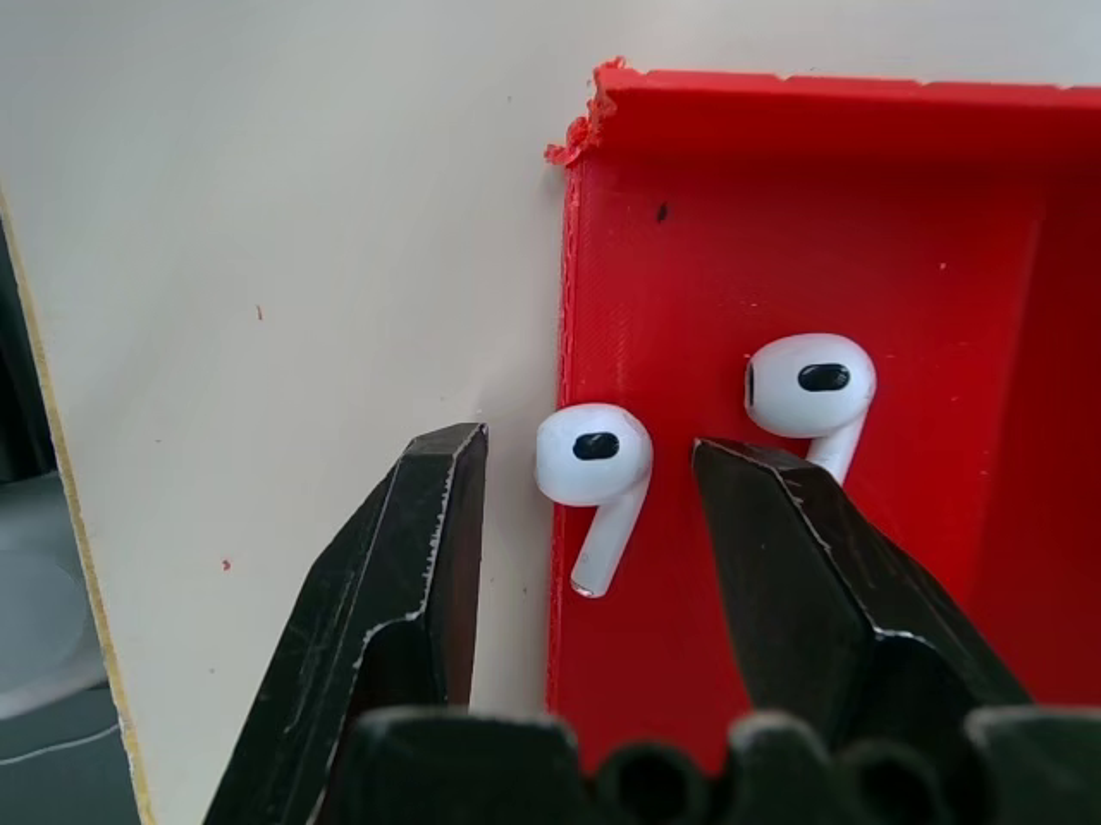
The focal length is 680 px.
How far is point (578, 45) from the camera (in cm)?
9.8
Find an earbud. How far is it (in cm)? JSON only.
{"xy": [594, 454], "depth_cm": 9.7}
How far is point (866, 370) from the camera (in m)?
0.09
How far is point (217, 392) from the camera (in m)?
0.11
